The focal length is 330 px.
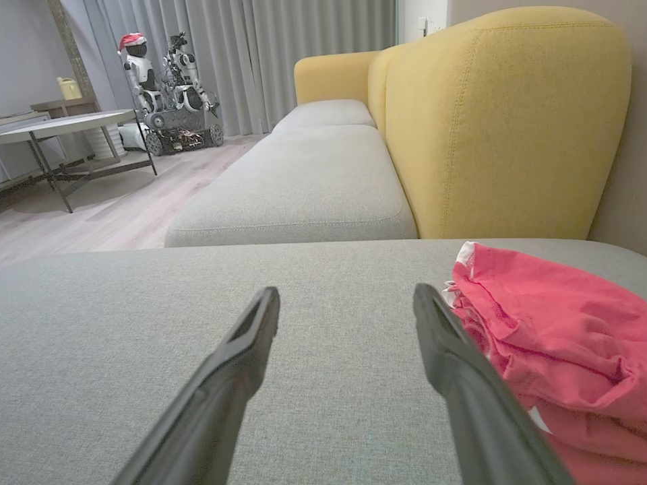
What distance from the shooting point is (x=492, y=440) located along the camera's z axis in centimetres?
5.9

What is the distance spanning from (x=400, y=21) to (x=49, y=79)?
2.966 meters

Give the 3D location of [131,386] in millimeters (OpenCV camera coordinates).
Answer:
(-171, 128, 292)

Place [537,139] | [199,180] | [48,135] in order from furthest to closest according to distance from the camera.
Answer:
[199,180], [48,135], [537,139]

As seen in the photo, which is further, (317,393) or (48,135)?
(48,135)

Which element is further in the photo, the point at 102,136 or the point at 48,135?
the point at 102,136

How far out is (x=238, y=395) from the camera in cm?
7.4

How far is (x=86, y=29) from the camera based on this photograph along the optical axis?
129.52 inches

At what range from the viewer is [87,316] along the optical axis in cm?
39.5

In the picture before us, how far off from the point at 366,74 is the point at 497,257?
8.878ft

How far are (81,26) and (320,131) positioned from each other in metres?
3.249

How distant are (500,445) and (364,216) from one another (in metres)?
0.646

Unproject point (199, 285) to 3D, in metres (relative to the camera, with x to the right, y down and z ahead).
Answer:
(-0.157, 0.055, 0.427)

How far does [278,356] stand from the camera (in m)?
0.302

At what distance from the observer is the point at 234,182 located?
2.900 ft

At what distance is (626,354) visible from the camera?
7.87 inches

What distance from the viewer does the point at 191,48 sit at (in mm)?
3426

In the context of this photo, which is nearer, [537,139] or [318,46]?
[537,139]

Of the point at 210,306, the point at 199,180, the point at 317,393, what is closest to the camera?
the point at 317,393

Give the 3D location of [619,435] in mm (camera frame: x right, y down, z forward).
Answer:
(184, 119, 181)

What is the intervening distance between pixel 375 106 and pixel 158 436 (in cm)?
202.1

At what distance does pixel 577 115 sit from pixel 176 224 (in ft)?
2.533

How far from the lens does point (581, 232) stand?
596 millimetres
